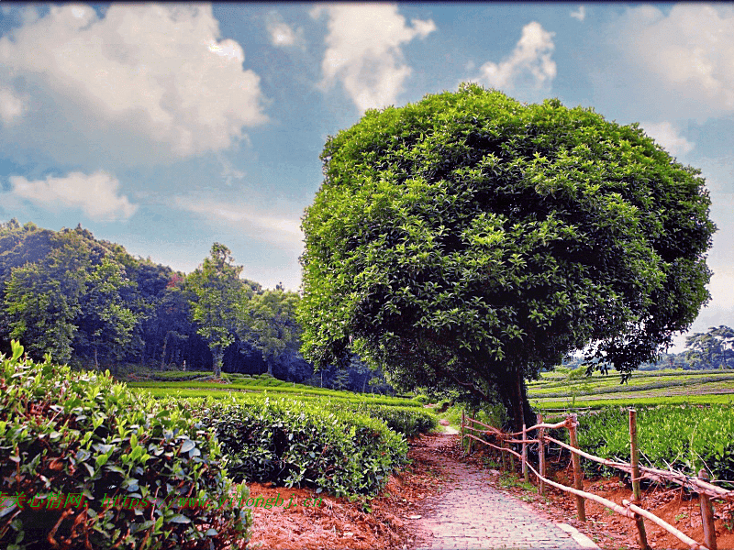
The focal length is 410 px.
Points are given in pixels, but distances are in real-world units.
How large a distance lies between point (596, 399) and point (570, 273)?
1368cm

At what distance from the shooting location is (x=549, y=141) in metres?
7.29

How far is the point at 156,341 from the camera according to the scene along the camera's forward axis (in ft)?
125

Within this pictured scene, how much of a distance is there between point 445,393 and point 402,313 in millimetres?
7256

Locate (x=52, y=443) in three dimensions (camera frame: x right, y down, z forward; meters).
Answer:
(-1.75, 0.94, 2.43)

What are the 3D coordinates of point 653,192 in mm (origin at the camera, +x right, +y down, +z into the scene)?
(5927, -1715, 8093)

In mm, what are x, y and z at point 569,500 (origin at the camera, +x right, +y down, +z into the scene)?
(3193, 3546, 6263)

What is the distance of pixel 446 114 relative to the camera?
774 centimetres

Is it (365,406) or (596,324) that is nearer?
(596,324)

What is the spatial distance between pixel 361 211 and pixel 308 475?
4.09 m

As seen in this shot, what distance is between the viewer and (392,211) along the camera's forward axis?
265 inches

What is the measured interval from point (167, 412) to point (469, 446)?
435 inches

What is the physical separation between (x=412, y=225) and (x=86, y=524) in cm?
530

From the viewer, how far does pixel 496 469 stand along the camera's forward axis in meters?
9.91

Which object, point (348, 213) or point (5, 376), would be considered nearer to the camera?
point (5, 376)

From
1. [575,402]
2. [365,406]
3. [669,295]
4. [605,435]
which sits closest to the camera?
[605,435]

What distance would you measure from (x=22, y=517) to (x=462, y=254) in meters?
6.07

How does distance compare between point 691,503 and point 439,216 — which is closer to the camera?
point 691,503

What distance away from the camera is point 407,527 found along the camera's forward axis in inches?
195

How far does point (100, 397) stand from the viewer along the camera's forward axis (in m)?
2.92

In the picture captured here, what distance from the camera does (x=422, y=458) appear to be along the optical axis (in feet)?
37.3

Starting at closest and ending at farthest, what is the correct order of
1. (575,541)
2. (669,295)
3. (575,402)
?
(575,541) < (669,295) < (575,402)

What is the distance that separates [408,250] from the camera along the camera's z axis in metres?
6.46
